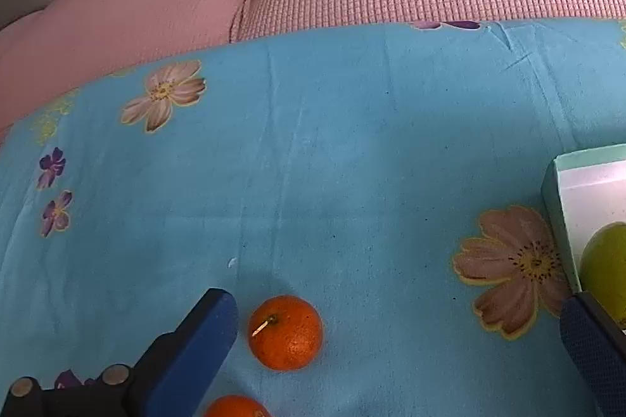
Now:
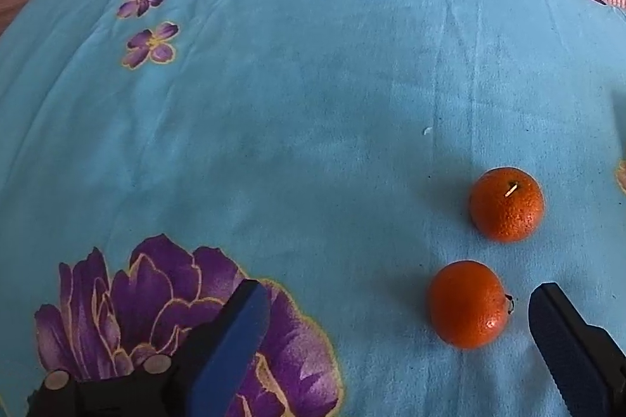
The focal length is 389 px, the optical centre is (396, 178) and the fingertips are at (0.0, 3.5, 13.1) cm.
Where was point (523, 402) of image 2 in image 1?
out of view
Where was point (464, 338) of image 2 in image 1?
out of view
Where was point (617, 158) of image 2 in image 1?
[458, 238]
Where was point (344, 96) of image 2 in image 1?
[170, 241]
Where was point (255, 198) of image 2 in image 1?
[115, 339]
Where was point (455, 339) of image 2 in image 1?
out of view
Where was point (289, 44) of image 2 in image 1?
[136, 197]
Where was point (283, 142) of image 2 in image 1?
[130, 291]
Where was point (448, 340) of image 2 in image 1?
out of view
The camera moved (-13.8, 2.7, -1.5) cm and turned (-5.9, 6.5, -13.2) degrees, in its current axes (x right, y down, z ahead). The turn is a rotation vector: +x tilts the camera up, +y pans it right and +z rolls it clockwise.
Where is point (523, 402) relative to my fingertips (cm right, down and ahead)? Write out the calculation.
Match in image 1: out of view, so can't triangulate
Estimated depth ≈ 14.5 cm
Right of the camera ≈ 5.6 cm
Down from the camera ≈ 9.9 cm
From the fingertips = (right, down, depth) − fingertips = (5.6, 9.9, 14.5) − (0.0, 3.5, 13.1) = (5.6, 6.4, 1.4) cm
Between the fingers? no
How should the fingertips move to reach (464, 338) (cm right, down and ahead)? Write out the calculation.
Match in image 1: out of view, so can't triangulate
Estimated depth ≈ 13.8 cm
Right of the camera ≈ 2.6 cm
Down from the camera ≈ 6.1 cm
From the fingertips = (right, down, depth) − fingertips = (2.6, 6.1, 13.8) − (0.0, 3.5, 13.1) = (2.6, 2.6, 0.7) cm
Between the fingers? no
